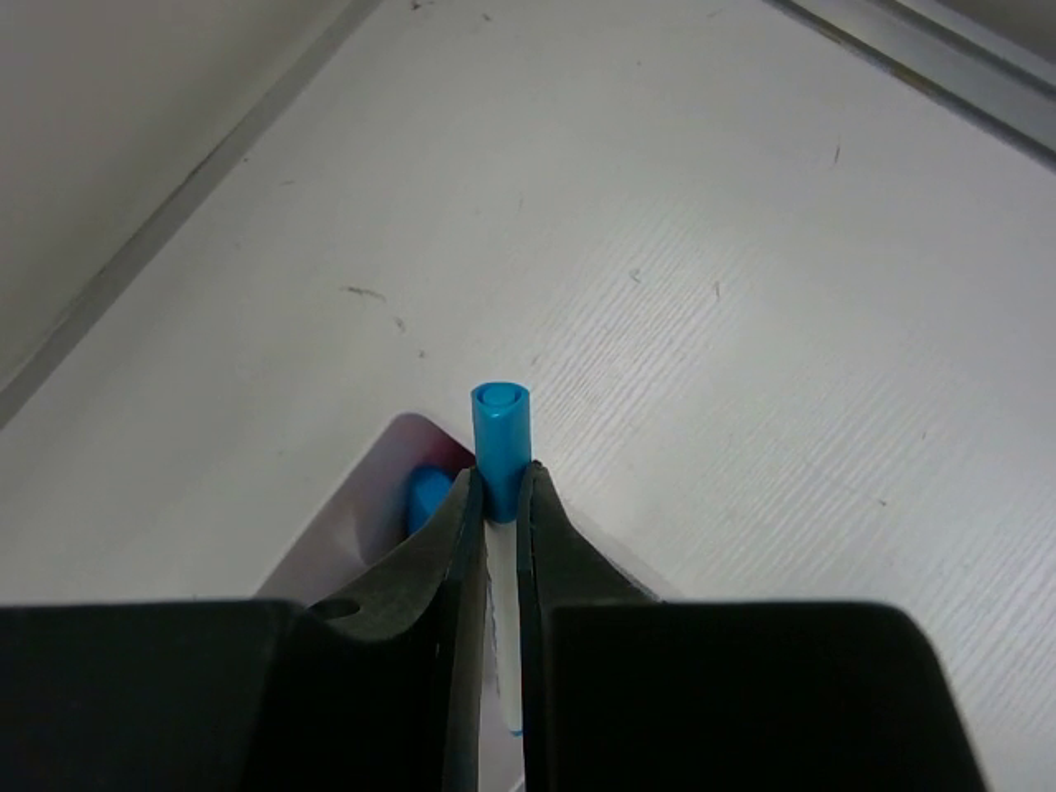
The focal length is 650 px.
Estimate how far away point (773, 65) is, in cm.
33.9
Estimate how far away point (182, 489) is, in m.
0.349
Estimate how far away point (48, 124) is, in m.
0.310
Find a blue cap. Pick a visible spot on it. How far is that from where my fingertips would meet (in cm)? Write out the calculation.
Where the fingertips would meet: at (508, 485), depth: about 14.9 cm
Blue cap: at (500, 403), depth: about 13.7 cm
Forward = object depth - fingertip depth = 13.7 - 14.9 = -1.2 cm
Right of the fingertips: about -0.1 cm
Down from the fingertips: about -1.9 cm
Straight-line distance = sqrt(forward^2 + right^2 + down^2) = sqrt((-1.2)^2 + (-0.1)^2 + (-1.9)^2) = 2.2 cm
